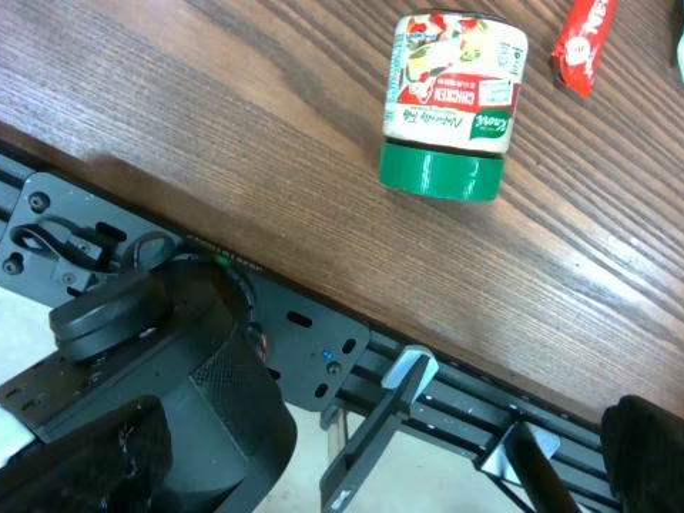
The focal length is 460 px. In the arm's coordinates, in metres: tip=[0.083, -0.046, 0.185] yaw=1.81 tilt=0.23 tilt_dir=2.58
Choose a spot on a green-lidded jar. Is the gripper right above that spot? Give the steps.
Green-lidded jar: pixel (459, 50)
Where the gripper would land: (339, 215)
Gap right in the image ≈ 0.052 m
Gap up in the image ≈ 0.088 m
Image right, in the arm's axes = (cos(yaw), sin(yaw)) = (cos(1.81), sin(1.81)) = (-0.237, 0.972)
Image up, in the arm's axes = (-sin(yaw), cos(yaw)) = (-0.972, -0.237)
Move = gap right × image right + gap up × image up = 0.052 × (-0.237, 0.972) + 0.088 × (-0.972, -0.237) = (-0.098, 0.030) m
New position = tip + move = (0.083, -0.046) + (-0.098, 0.030) = (-0.015, -0.016) m
Length of the move = √((-0.098)² + 0.030²) = 0.102 m
Lined up (within 0.02 m)? 0.102 ≥ 0.02, so no
